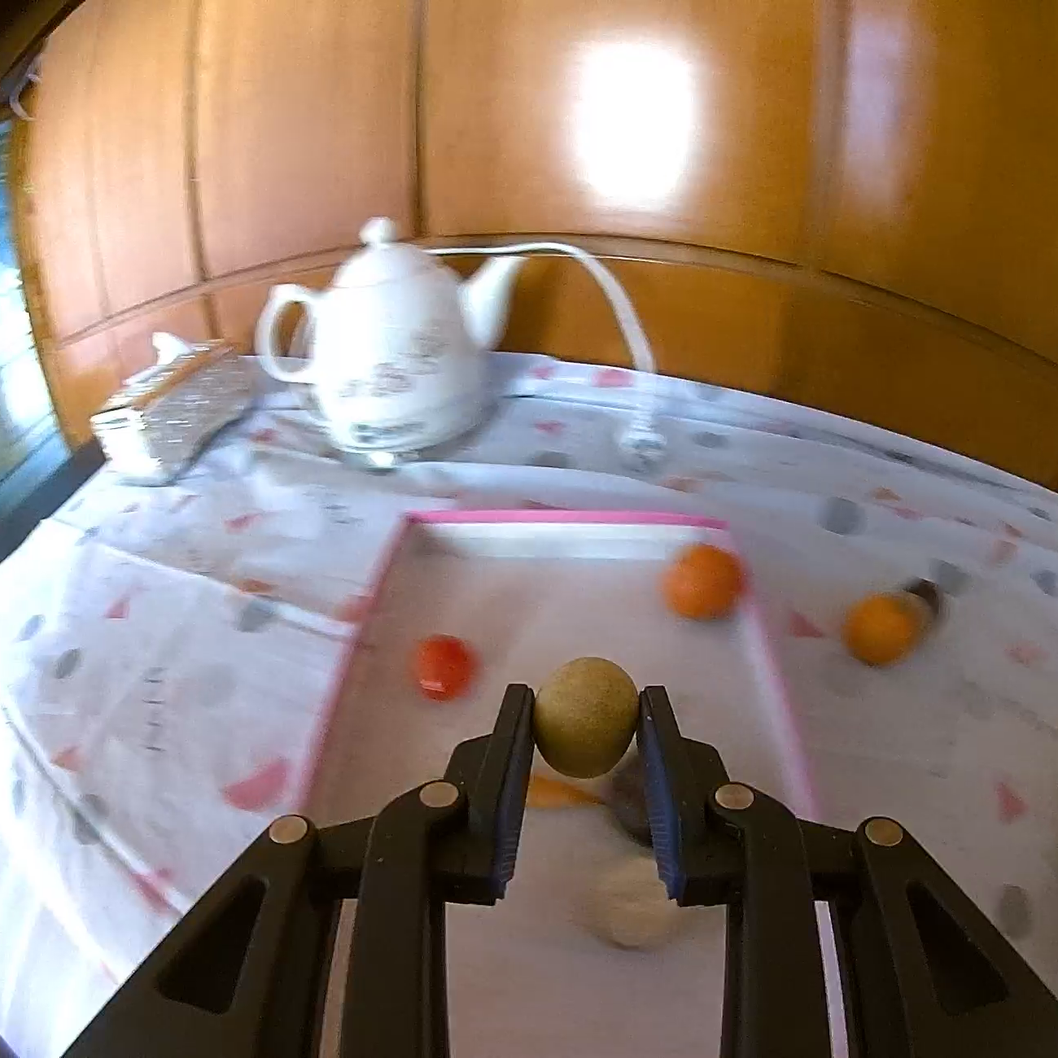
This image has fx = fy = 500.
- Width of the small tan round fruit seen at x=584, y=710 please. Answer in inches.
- About 1 in.
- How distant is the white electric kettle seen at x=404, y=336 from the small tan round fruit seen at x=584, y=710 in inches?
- approx 12 in
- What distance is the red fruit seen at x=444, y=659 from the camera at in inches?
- Maybe 8 in.
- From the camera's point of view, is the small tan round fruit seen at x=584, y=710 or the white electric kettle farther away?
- The white electric kettle is farther.
